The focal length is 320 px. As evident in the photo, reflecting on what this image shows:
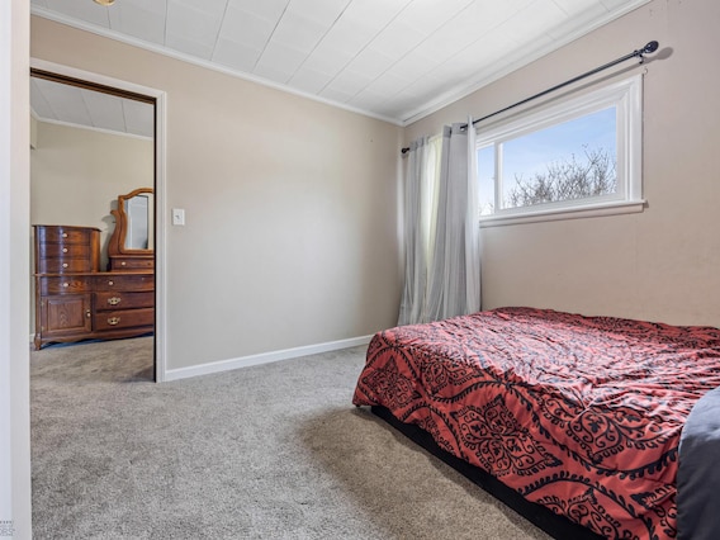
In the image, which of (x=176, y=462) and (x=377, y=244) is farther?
(x=377, y=244)

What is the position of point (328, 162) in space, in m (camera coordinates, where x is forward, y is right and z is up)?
(3.19, -0.32, 1.06)

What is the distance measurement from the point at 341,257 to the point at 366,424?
1.80 meters

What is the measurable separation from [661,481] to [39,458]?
2325mm

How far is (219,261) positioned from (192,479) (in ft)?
5.46

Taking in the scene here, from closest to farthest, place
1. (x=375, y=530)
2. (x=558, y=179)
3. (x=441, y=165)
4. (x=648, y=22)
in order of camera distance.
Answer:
1. (x=375, y=530)
2. (x=648, y=22)
3. (x=558, y=179)
4. (x=441, y=165)

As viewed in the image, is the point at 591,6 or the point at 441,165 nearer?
the point at 591,6

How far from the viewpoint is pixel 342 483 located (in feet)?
4.36

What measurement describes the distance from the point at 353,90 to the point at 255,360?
2609 mm

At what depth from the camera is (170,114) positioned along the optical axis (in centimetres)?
238

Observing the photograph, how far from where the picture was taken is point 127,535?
1046mm

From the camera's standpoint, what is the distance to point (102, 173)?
146 inches

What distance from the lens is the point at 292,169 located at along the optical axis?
2.96 metres

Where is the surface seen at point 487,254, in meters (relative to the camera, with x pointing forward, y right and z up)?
(2.85, 1.09, 0.14)

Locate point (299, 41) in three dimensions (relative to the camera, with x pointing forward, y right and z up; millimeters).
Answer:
(2289, -437, 1638)

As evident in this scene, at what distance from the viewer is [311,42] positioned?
2.31 metres

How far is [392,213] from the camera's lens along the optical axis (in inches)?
144

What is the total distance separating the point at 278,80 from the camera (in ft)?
9.14

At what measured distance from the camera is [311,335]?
10.2 ft

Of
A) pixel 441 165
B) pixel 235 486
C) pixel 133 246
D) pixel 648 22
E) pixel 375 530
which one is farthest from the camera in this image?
pixel 133 246

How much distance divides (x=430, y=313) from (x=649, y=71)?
87.0 inches

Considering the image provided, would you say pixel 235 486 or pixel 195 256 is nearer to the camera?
pixel 235 486

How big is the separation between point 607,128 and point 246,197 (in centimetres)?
268
